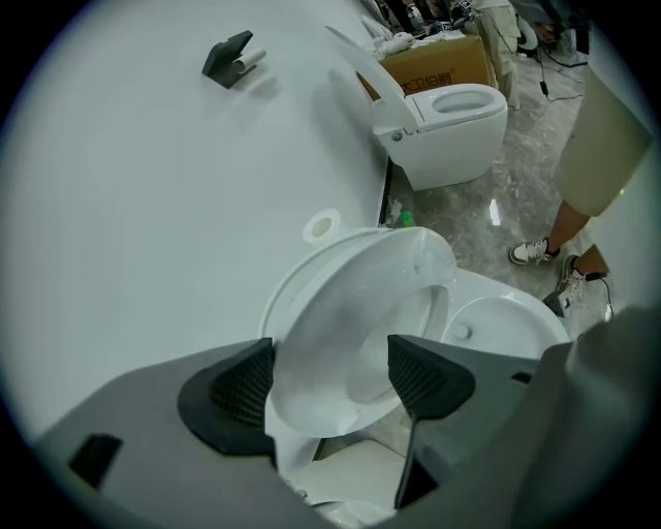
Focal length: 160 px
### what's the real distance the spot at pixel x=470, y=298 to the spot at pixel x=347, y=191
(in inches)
Approximately 24.7 inches.

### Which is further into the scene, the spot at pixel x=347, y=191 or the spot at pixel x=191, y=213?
The spot at pixel x=347, y=191.

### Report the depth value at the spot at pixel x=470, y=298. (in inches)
Approximately 12.9 inches.

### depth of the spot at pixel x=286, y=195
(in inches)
Approximately 17.9 inches.

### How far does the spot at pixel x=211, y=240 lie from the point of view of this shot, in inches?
Approximately 12.3 inches.

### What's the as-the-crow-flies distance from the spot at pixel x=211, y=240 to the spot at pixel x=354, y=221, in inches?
Approximately 24.1 inches.

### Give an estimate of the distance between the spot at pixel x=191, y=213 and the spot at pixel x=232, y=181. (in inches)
Approximately 5.1 inches.

